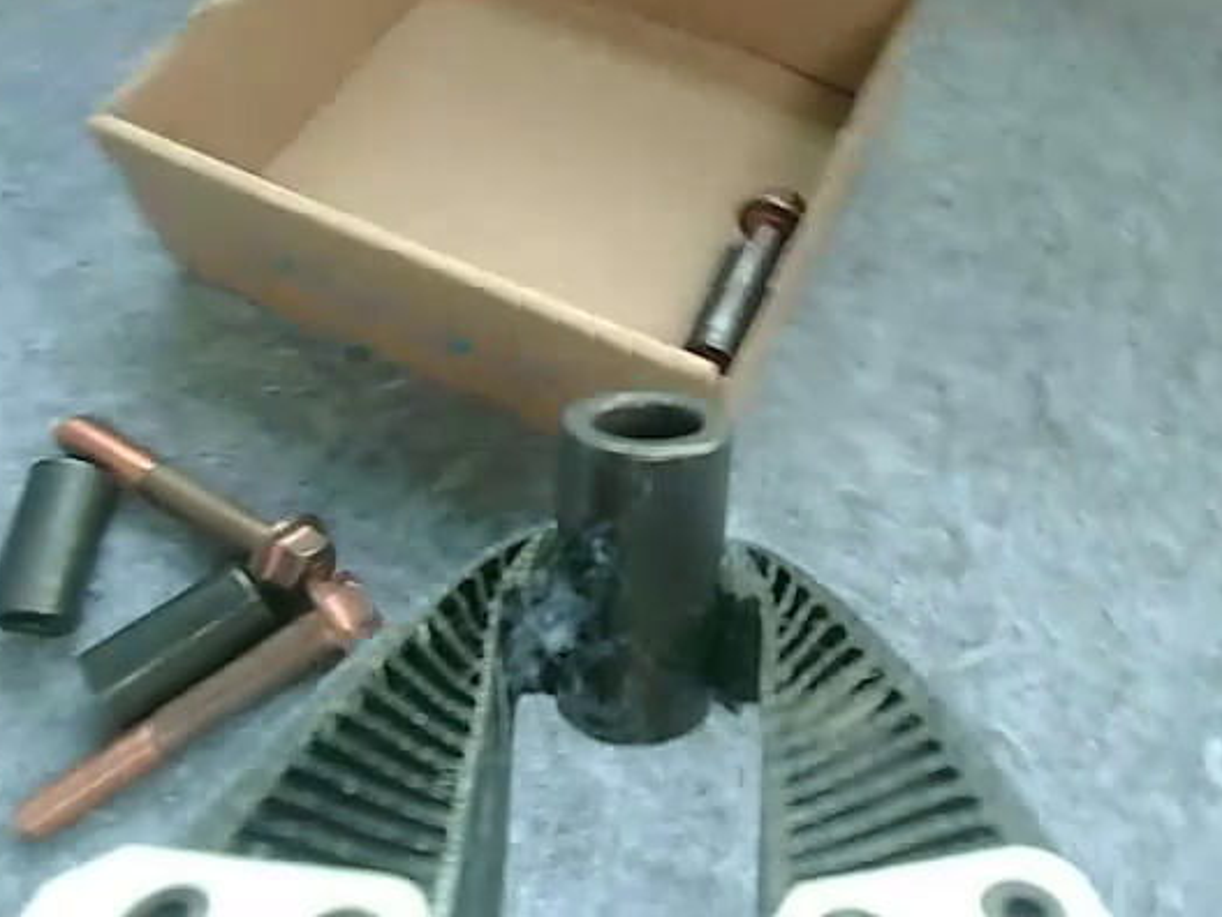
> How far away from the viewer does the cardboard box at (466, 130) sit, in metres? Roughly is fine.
0.30 metres
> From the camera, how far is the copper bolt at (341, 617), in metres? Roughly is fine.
0.21 metres
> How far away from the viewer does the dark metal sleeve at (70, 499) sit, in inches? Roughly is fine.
9 inches
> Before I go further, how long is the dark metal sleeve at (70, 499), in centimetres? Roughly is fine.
4 centimetres
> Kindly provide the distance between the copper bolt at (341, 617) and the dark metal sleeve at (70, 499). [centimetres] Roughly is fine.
7 centimetres
